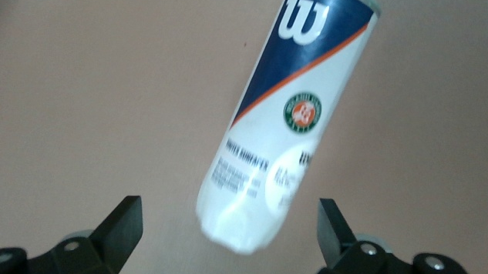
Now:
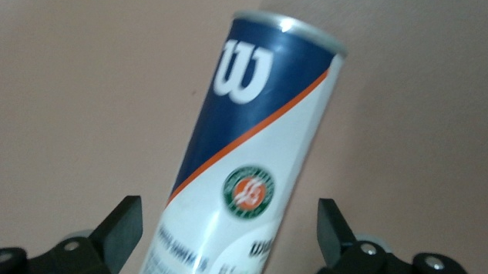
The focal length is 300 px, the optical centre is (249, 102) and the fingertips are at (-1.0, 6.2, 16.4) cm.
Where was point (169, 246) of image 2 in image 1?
[238, 152]
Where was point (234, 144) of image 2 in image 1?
[294, 75]
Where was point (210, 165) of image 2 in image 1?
[274, 91]
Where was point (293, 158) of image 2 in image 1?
[336, 90]
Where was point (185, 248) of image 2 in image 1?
[251, 153]
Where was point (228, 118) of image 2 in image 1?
[290, 56]
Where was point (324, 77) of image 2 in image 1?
[365, 29]
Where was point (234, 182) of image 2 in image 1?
[293, 104]
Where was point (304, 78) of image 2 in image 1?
[350, 28]
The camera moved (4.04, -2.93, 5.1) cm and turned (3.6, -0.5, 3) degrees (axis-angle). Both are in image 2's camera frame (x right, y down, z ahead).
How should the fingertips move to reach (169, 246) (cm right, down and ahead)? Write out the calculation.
Same point in image 1: (238, 152)
Lens distortion: small
Corrected for the turn = (238, 152) rotated by (-3.6, 0.5, -3) degrees = (244, 172)
Parallax in x = 244 − 169 = 75 px
Pixels from centre = 244 − 249 = -5 px
Depth = (focal length × move right − pixels from centre × move ahead) / parallax = (300 × 4.04 − (-5) × 5.1) / 75 = (1212 − (-25.5)) / 75 = 1237.5 / 75 = 16.5 cm
Right of the camera = (x − centre x) × depth / focal length = (169 − 249) × 16.5 / 300 = -4.4 cm
Down from the camera = (y − centre y) × depth / focal length = (246 − 102) × 16.5 / 300 = 7.9 cm
Offset = (right, down, depth) − fingertips = (-4.4, 7.9, 16.5) − (-1.0, 6.2, 16.4) = (-3.4, 1.7, 0.1) cm
Between the fingers? maybe
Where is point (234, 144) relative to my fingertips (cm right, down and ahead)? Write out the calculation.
Same point in image 1: (294, 75)
Lens distortion: small
Corrected for the turn = (294, 75) rotated by (-3.6, 0.5, -3) degrees = (296, 92)
Parallax in x = 296 − 234 = 62 px
Pixels from centre = 296 − 249 = 47 px
Depth = (focal length × move right − pixels from centre × move ahead) / parallax = (300 × 4.04 − 47 × 5.1) / 62 = (1212 − 239.7) / 62 = 972.3 / 62 = 15.7 cm
Right of the camera = (x − centre x) × depth / focal length = (234 − 249) × 15.7 / 300 = -0.8 cm
Down from the camera = (y − centre y) × depth / focal length = (144 − 102) × 15.7 / 300 = 2.2 cm
Offset = (right, down, depth) − fingertips = (-0.8, 2.2, 15.7) − (-1.0, 6.2, 16.4) = (0.2, -4.0, -0.7) cm
Between the fingers? no
